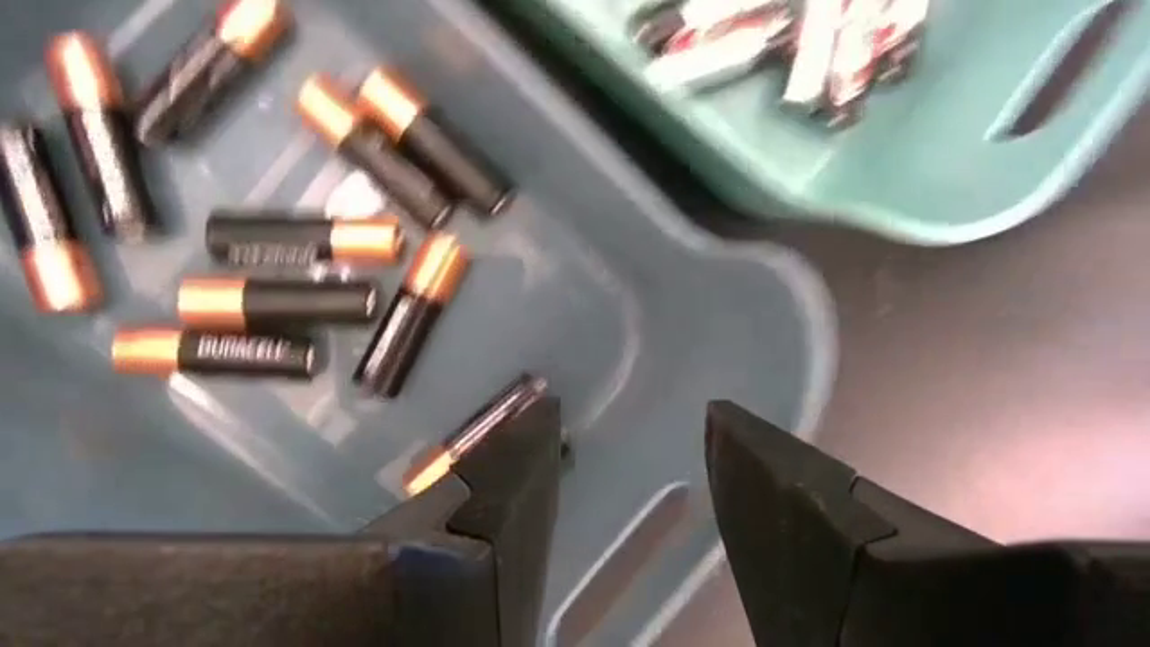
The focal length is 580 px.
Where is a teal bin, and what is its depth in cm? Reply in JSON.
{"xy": [931, 177], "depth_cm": 15.0}
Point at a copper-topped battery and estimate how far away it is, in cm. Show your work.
Position in the image: (392, 105)
Edge pixels: (366, 80), (501, 209)
Apparent size = √((501 - 366)² + (209 - 80)²) = 187 px
Real size ≈ 5.0 cm
Distance from the camera = focal length × real size / apparent size = 580 × 5.0 / 187 = 15.5 cm
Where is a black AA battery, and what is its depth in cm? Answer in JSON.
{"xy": [229, 47], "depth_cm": 15.2}
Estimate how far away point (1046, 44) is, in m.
0.154
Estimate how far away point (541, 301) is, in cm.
18.1
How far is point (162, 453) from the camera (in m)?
0.154
